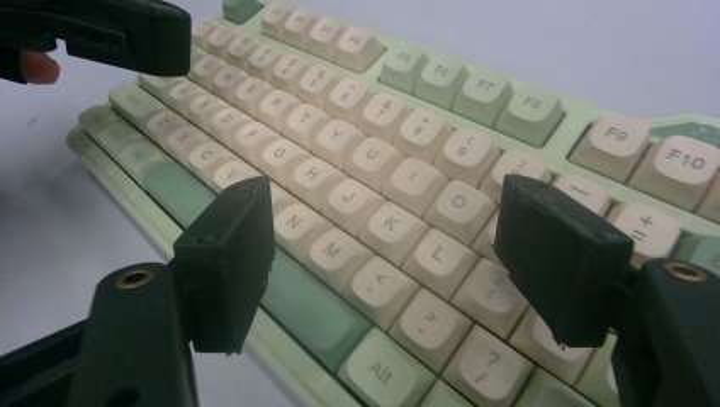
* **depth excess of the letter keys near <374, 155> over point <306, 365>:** 2.8 cm
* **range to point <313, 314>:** 11.3 cm
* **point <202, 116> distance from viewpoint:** 17.2 cm
